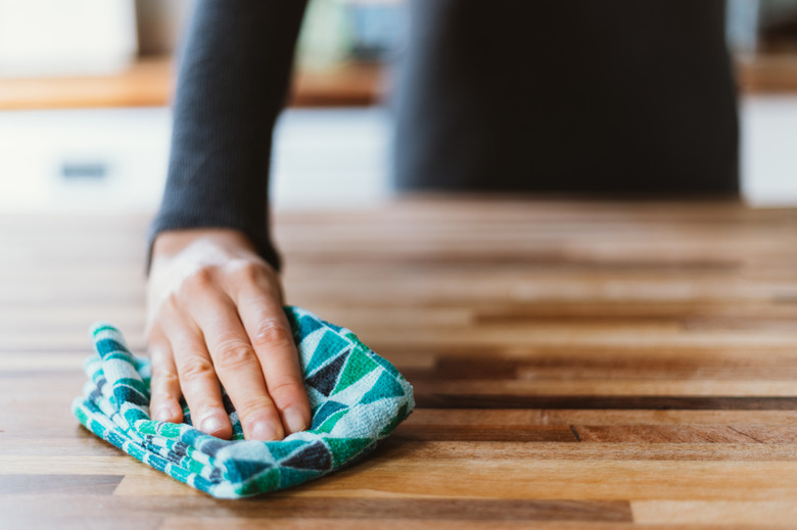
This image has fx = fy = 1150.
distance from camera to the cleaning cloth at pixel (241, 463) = 708 mm
